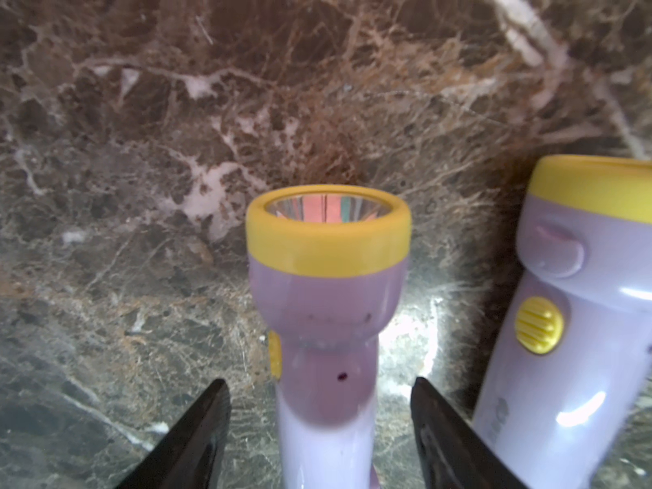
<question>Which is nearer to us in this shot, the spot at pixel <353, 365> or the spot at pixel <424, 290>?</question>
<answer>The spot at pixel <353, 365></answer>
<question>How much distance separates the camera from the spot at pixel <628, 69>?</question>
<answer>9.0cm</answer>
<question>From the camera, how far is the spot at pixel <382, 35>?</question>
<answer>8.5cm</answer>
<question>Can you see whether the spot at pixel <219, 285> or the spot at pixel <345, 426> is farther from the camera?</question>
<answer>The spot at pixel <219, 285></answer>
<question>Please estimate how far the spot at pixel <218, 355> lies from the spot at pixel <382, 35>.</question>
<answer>13.2cm</answer>
